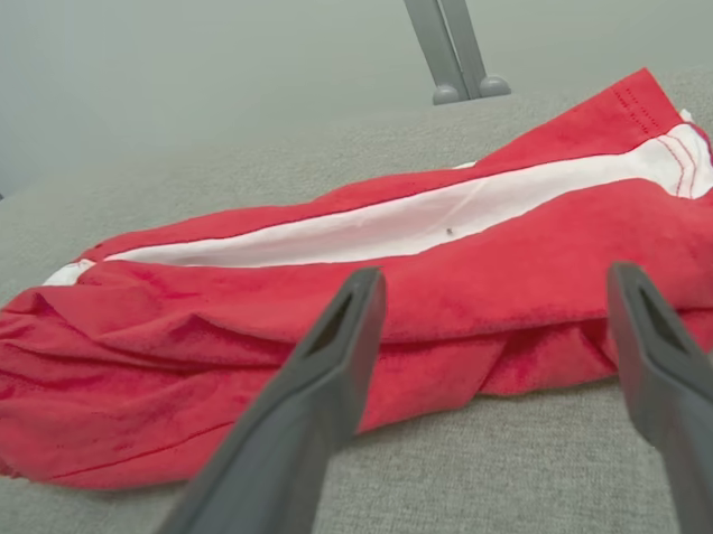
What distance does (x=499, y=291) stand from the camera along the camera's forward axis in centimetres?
18.5

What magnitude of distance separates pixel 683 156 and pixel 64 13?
947 millimetres

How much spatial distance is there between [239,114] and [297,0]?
0.767 ft

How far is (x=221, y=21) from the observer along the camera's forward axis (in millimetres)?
802

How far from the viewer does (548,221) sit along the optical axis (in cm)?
19.9

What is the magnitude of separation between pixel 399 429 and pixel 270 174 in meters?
0.254

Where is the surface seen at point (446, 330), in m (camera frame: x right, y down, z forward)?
(0.031, 0.022, 0.188)

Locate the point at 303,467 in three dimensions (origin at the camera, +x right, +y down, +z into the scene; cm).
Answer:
(-0.6, 2.6, 7.6)

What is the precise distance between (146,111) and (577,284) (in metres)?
0.941

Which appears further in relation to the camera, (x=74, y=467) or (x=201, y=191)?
(x=201, y=191)

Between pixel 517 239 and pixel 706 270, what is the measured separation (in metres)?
0.067

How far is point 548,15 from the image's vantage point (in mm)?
617

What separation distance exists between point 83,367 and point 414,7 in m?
0.594

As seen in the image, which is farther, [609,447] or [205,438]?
[205,438]

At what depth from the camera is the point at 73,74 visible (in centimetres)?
97.9

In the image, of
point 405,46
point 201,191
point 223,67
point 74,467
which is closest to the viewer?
point 74,467

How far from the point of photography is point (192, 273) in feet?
0.871

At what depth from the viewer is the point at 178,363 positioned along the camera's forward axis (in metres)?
0.229

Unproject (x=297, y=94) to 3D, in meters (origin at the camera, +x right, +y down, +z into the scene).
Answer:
(-0.085, -0.256, 0.845)

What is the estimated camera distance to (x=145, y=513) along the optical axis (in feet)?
0.779

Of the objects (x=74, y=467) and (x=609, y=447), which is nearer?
(x=609, y=447)

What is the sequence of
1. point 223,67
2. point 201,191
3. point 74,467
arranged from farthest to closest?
point 223,67 → point 201,191 → point 74,467

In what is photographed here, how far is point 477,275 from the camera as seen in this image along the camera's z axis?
192mm
